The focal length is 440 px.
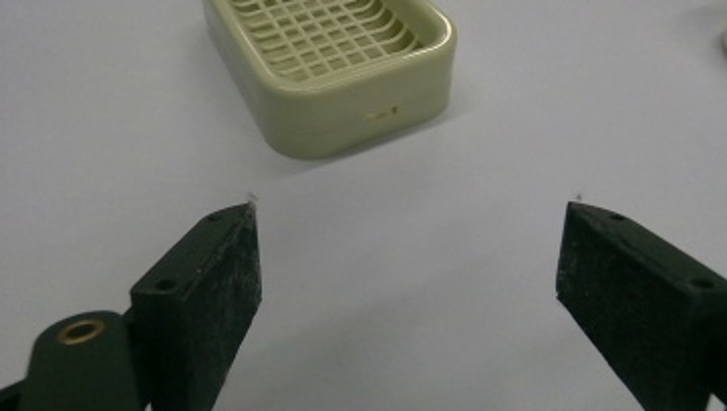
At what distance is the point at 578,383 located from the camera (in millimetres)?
129

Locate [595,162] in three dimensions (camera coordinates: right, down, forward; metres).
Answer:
(0.096, -0.018, 0.179)

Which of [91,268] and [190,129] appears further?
[190,129]

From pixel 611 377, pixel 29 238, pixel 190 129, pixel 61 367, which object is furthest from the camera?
pixel 190 129

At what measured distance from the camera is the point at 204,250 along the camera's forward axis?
7.8 cm

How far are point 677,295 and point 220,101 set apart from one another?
18.3 cm

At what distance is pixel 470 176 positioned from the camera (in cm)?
17.4

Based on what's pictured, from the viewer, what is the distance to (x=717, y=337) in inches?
2.58

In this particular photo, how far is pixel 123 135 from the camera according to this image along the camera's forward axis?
0.184 metres

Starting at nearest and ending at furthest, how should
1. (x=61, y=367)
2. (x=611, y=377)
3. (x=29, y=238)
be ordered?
(x=61, y=367) → (x=611, y=377) → (x=29, y=238)

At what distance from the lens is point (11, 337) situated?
0.442 feet

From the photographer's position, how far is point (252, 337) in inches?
5.34

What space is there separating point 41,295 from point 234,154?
82mm

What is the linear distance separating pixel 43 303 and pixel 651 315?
6.59 inches

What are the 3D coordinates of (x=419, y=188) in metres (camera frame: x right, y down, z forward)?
(0.022, -0.007, 0.170)

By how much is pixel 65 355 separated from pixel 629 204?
0.180m

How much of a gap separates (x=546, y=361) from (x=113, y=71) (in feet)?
0.728

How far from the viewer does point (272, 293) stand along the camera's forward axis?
0.144 meters

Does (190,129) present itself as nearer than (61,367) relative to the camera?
No

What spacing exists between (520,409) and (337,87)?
119 millimetres

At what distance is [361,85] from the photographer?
0.527ft

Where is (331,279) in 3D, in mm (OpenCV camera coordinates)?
(-11, 25, 147)

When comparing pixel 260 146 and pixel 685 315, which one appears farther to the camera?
pixel 260 146
